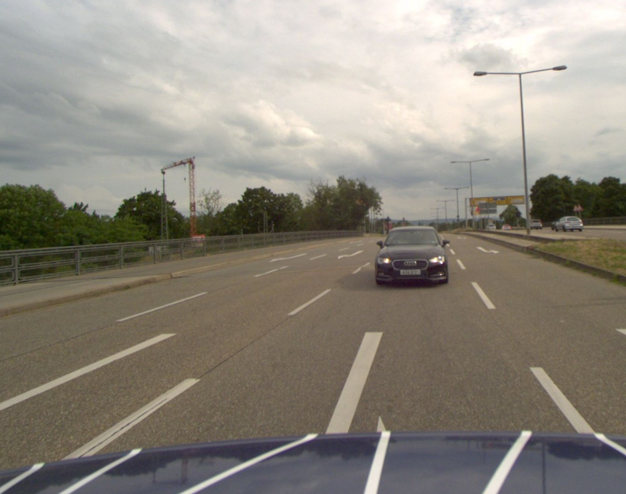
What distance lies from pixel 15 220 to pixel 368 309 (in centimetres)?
7751

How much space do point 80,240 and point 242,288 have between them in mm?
69863

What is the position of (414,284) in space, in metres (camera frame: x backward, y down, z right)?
(-10.30, 0.96, 2.65)

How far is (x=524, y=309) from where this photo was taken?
6.86 m

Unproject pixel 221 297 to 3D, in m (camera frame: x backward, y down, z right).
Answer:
(-10.95, 1.23, -2.11)

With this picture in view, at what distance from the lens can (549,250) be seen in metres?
14.8

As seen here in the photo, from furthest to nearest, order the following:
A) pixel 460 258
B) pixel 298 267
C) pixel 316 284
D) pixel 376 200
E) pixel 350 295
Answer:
pixel 376 200 → pixel 298 267 → pixel 460 258 → pixel 316 284 → pixel 350 295

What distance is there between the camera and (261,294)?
35.5 feet

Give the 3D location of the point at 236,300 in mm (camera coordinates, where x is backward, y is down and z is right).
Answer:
(-10432, 1244, -1679)

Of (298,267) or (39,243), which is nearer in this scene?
(298,267)

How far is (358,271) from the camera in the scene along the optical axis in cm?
1406

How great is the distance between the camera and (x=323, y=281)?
12318 millimetres

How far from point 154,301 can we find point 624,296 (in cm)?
1071

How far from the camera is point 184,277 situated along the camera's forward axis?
52.9ft

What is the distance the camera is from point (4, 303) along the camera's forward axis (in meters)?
11.7

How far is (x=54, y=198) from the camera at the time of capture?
76203 millimetres

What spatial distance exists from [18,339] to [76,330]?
794 millimetres

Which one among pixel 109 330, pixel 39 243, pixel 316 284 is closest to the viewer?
pixel 109 330

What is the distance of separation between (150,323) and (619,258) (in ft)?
39.2

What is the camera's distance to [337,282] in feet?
39.4

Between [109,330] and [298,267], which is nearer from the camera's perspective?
[109,330]

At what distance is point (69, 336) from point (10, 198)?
254 feet
